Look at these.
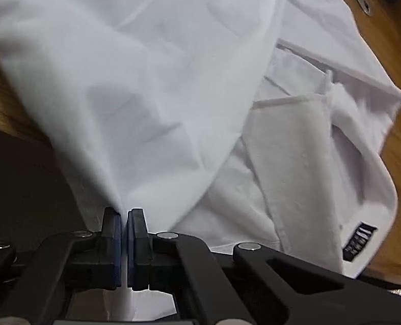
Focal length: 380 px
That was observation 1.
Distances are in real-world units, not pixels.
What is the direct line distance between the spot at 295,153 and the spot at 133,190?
4.0 in.
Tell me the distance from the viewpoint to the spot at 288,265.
3.5 in.
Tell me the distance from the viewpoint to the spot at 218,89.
7.3 in.
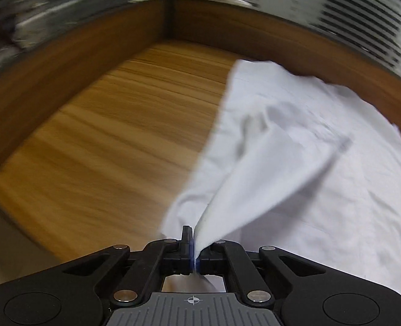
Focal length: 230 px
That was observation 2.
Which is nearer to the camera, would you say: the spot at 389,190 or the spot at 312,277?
The spot at 312,277.
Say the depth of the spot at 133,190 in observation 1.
5.7 in.
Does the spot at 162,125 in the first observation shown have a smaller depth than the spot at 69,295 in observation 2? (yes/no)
No.
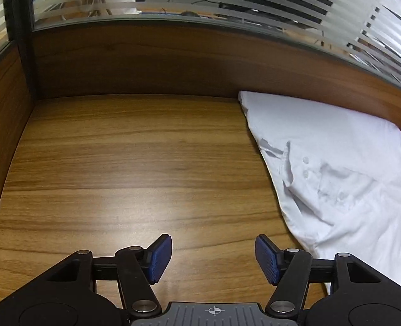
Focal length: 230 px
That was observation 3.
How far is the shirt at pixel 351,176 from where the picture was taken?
13.4 in.
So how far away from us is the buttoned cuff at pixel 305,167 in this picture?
12.9 in.
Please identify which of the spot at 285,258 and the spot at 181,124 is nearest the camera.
The spot at 285,258.
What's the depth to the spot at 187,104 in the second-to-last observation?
15.2 in.
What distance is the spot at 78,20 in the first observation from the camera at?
5.6 in.
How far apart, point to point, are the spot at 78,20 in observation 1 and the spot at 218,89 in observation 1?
3.0 in.
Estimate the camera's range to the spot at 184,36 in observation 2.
21.8 in.
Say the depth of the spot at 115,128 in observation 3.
12.8 in.
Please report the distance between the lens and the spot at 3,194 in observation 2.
9.2 in.
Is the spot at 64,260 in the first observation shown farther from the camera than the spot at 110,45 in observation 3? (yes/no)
No.
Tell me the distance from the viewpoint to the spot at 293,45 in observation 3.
13.4 in.
